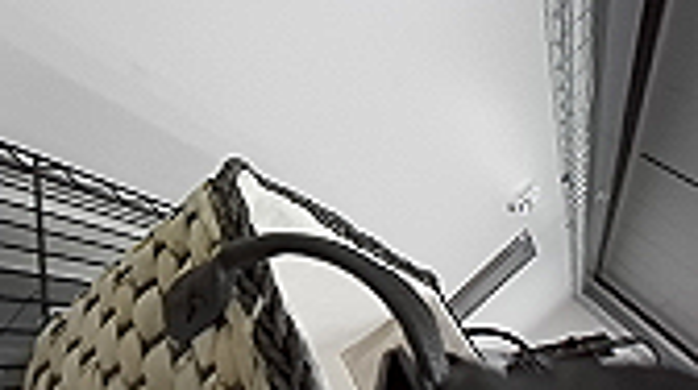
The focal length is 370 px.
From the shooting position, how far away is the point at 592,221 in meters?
2.124

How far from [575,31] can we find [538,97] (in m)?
0.199

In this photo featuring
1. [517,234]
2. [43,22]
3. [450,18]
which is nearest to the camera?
[43,22]

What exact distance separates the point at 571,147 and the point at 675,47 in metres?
0.421

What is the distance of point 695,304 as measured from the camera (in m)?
2.526

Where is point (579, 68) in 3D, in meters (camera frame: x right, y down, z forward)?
(0.627, -0.365, 0.986)

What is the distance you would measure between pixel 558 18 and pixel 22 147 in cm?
102.4

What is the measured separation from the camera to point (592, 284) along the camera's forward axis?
142.97 inches

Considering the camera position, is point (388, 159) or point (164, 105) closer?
point (164, 105)

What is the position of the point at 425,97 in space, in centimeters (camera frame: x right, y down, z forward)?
(17.5, -23.1, 79.6)

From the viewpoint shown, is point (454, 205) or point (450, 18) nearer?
point (450, 18)

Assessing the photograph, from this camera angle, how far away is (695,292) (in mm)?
2393

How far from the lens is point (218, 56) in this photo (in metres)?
0.521

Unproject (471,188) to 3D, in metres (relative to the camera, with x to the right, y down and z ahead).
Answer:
(0.398, -0.052, 1.164)

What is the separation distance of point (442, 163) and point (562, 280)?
8.131 feet

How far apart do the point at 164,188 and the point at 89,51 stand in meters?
0.233

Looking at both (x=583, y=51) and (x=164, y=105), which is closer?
(x=164, y=105)

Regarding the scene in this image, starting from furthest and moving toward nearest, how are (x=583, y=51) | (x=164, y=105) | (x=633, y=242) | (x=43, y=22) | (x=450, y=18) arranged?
(x=633, y=242), (x=583, y=51), (x=450, y=18), (x=164, y=105), (x=43, y=22)

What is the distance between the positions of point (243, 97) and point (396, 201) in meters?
0.530

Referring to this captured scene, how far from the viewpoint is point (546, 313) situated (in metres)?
3.472

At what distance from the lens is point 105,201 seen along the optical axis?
546 mm

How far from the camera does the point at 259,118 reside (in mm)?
625

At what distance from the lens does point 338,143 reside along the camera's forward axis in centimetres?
75.2
